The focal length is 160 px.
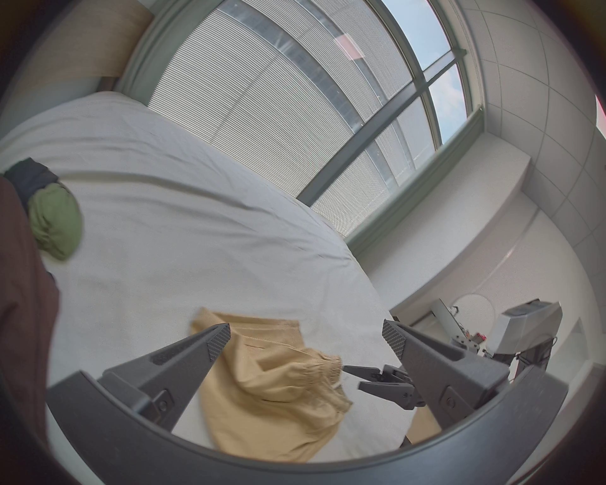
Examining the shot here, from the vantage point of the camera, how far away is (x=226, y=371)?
177 millimetres

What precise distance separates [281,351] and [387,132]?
168.6cm

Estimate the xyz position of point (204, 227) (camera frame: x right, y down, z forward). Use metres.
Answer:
(-0.239, -0.038, 0.360)

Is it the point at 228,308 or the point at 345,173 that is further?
the point at 345,173

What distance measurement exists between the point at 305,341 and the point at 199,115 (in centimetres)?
127.0

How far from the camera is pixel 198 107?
2.326ft

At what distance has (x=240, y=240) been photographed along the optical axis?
433 millimetres

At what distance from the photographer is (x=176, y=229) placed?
0.961 ft

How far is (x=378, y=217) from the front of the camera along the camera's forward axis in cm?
166.6

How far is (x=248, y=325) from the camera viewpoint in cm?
27.0

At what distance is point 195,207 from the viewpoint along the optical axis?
0.38 m

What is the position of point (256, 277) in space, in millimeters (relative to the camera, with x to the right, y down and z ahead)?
(-112, 82, 379)

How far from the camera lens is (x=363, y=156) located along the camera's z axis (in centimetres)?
128.0

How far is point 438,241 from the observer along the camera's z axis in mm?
1489

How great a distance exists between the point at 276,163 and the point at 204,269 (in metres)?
1.11

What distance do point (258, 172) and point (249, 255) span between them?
978 millimetres

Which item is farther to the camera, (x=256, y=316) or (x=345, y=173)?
(x=345, y=173)

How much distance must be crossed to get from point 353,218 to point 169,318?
176.8 centimetres

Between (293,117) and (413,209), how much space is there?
168.1 cm

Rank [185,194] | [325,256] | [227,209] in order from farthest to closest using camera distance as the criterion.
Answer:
[325,256]
[227,209]
[185,194]

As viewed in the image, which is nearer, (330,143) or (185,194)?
(185,194)

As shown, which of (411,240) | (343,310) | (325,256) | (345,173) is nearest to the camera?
(343,310)

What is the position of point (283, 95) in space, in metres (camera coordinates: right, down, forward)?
(-0.131, -0.969, 0.847)
